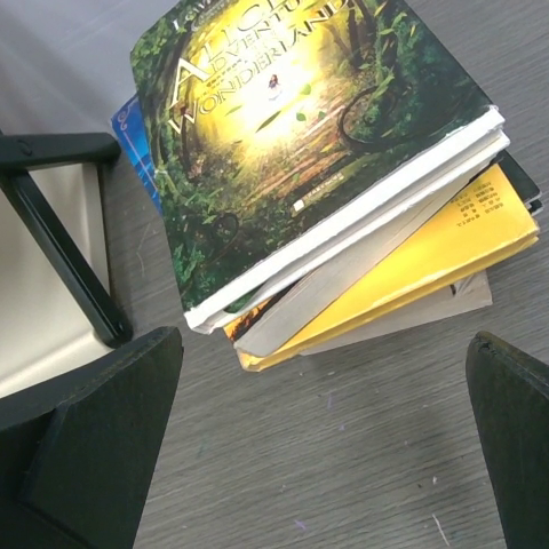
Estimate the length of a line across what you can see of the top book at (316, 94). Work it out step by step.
Physical span ~ 14.9 cm
Endpoints: (158, 189), (428, 28)
Span in the image = sqrt((428 - 158)**2 + (189 - 28)**2) = 314 px
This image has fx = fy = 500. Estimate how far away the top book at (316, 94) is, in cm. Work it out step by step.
Depth = focal length * physical span / span in the image = 500 * 14.9 / 314 = 23.7 cm
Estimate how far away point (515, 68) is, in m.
0.369
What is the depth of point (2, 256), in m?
0.466
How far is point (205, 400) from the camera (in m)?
0.348
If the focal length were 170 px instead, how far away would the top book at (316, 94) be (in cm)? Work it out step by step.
Depth = focal length * physical span / span in the image = 170 * 14.9 / 314 = 8.1 cm
